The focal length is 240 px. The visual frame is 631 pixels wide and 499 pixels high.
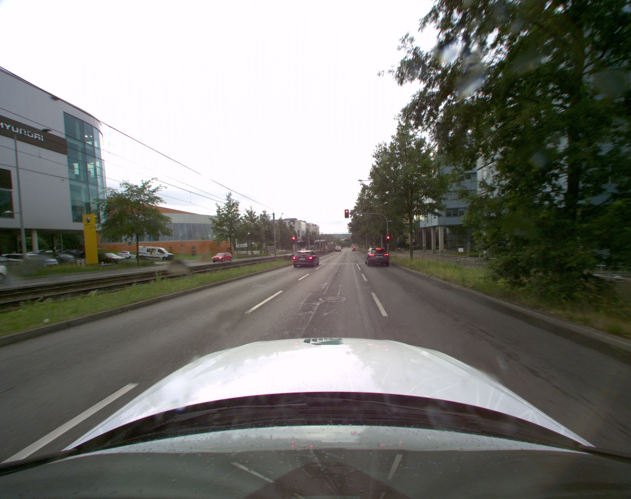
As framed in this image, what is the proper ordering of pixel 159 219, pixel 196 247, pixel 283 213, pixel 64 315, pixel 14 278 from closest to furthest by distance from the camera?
1. pixel 64 315
2. pixel 14 278
3. pixel 159 219
4. pixel 283 213
5. pixel 196 247

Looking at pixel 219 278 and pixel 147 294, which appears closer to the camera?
pixel 147 294

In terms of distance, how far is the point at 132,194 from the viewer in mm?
28696

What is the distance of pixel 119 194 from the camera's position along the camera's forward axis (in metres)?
27.6

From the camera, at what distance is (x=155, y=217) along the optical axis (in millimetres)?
29168

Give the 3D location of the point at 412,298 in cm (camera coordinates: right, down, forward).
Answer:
(280, 149, 713)

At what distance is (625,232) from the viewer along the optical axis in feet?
14.3

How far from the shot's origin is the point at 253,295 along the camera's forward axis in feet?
25.3

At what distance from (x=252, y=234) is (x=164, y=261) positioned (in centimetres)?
2435

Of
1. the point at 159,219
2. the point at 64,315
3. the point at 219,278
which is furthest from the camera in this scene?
the point at 159,219

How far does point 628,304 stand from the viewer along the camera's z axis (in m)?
4.32

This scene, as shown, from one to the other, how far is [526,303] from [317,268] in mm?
13745

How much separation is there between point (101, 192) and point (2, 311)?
28.3 meters

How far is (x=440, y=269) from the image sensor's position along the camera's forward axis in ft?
46.7

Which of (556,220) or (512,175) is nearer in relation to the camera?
(556,220)

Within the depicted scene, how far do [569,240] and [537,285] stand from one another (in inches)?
43.8

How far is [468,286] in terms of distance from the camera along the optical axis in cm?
827

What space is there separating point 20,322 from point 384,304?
7884 mm

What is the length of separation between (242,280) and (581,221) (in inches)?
469

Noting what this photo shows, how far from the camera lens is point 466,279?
893 centimetres

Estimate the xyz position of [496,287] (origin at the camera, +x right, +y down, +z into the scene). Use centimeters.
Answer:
(549, 120, 733)

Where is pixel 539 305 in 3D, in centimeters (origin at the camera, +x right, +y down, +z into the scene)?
(508, 130, 546)

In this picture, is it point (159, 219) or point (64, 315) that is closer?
point (64, 315)
